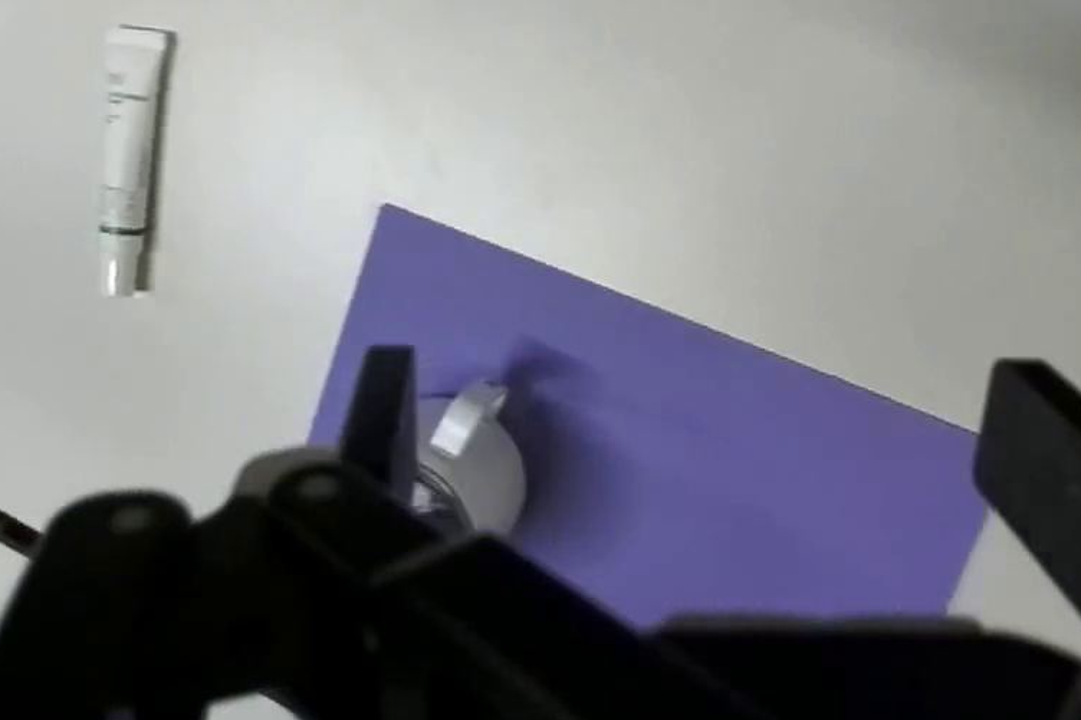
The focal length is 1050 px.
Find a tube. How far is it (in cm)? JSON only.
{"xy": [132, 43], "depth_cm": 56.1}
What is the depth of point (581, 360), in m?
0.53
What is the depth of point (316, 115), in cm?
54.9
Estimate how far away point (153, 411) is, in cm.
60.3
